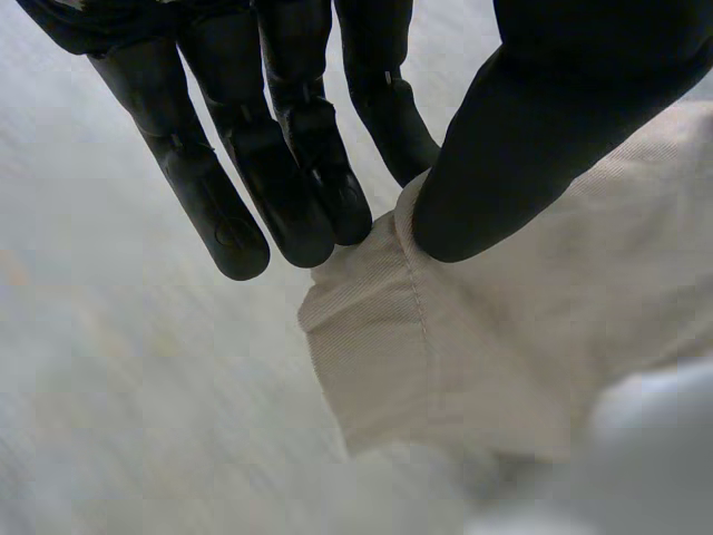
Please tell me the depth of pixel (117,375) as seen from the camera. (in mm) Digits only.
506
How far away from the viewer does pixel (379,492) sit (mm)? Digits only.
512
Pixel (543,495) is how far from the camera (mm)? Digits only.
536
Could you estimate how far pixel (339,472) is from the camera (mm)? Digits only.
512
Tell me the distance between the camera and pixel (120,155). (in mm) Digits only.
575
For this image, determine the depth of pixel (458,476). (in mm) Digits only.
529
What's the as-the-crow-flies distance from pixel (543,495) to pixel (458,476) (mm)? Digits only.
111
Report the depth value at pixel (109,279). (in mm) Digits only.
533
